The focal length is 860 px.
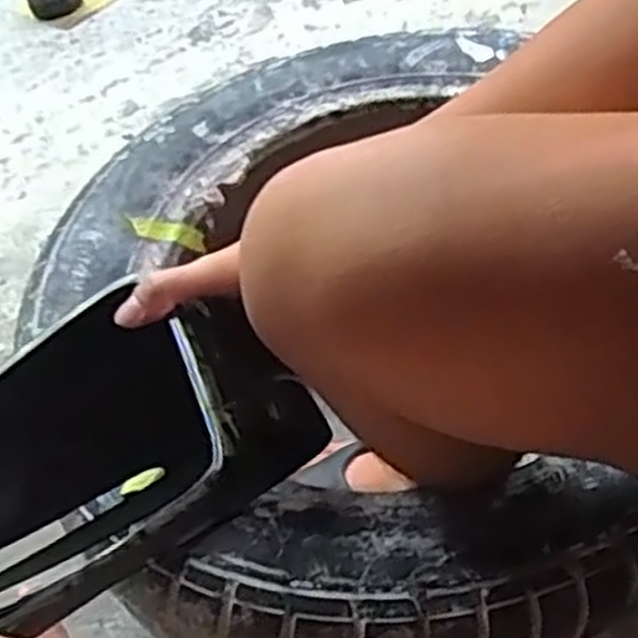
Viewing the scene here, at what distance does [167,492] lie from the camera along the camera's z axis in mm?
522

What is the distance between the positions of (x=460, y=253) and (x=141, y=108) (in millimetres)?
1046

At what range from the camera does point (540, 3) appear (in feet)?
4.13

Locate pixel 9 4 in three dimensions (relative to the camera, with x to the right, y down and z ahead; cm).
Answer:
(-51.5, -53.4, 156.0)

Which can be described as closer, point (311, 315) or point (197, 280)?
point (311, 315)

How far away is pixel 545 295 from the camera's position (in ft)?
0.96

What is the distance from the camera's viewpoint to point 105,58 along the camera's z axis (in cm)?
135.7

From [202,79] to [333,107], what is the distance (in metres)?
0.53

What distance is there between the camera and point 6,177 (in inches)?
47.29

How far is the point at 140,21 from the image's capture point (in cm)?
142.3

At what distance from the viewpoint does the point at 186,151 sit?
30.99 inches

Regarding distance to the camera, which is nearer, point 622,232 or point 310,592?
point 622,232

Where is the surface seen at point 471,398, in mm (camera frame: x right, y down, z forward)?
(59, 30, 322)

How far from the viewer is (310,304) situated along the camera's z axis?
1.000ft

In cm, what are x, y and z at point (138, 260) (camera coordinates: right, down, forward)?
(-14.4, -4.7, 73.3)

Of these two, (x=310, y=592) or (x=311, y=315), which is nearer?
(x=311, y=315)

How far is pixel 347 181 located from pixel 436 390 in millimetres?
84

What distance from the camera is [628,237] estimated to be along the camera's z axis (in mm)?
295

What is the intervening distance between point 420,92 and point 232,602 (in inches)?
19.87

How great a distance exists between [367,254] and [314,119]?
542mm

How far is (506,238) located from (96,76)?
45.64 inches
